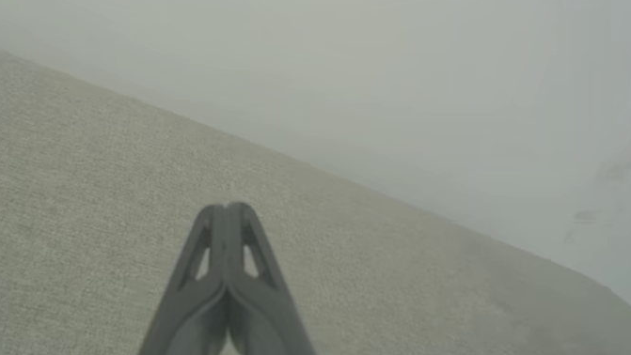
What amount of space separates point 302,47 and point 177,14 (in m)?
0.170

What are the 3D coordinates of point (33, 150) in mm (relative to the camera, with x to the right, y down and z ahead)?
(-183, -18, 279)

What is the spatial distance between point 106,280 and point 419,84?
559mm

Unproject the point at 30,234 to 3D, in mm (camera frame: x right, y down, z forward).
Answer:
(-150, 30, 225)

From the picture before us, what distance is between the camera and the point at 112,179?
295 millimetres

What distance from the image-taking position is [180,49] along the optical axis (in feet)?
1.974

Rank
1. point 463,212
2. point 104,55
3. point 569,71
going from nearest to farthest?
point 104,55 < point 569,71 < point 463,212

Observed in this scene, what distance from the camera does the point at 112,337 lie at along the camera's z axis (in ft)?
0.675

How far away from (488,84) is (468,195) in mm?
198

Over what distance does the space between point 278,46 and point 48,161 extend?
40.2 cm

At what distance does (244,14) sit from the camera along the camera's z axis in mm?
592

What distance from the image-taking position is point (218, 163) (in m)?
0.389

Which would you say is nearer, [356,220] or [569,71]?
[356,220]

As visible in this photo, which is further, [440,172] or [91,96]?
[440,172]

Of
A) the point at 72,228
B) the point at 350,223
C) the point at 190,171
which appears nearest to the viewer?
the point at 72,228

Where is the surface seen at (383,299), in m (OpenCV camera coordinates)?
(0.048, 0.088, 0.344)

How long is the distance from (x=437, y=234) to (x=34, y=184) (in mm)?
386

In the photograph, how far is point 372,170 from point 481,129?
17.2cm

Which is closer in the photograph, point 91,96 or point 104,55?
point 91,96

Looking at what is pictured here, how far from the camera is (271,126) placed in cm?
68.4

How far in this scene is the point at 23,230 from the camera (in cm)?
22.4

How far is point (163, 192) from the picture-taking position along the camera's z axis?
0.311 metres

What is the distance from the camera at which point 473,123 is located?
0.739 m
